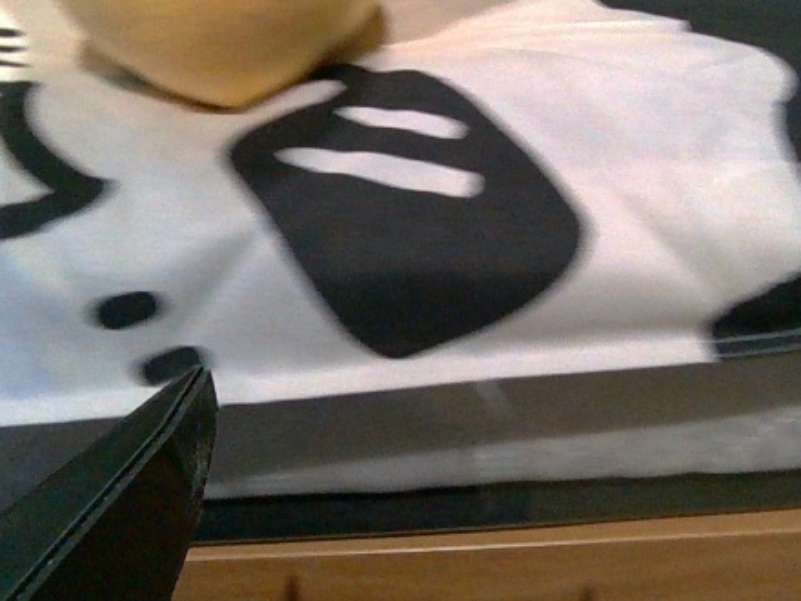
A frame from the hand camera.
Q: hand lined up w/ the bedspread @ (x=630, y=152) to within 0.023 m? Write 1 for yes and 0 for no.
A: 0
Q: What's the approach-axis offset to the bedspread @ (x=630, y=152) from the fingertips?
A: 9.6 cm
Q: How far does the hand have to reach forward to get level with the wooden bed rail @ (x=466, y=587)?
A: 5.1 cm
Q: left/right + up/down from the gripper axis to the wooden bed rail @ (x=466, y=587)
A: 0.3 cm to the left; 12.1 cm down
